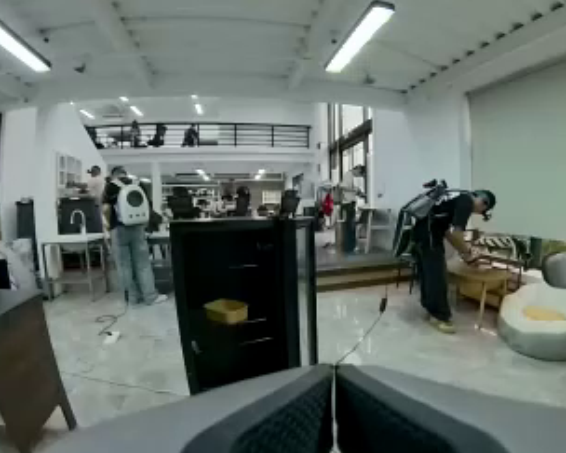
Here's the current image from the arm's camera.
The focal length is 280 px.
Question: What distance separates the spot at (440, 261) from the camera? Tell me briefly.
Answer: Approximately 2.15 meters.

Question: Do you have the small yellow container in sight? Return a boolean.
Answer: True

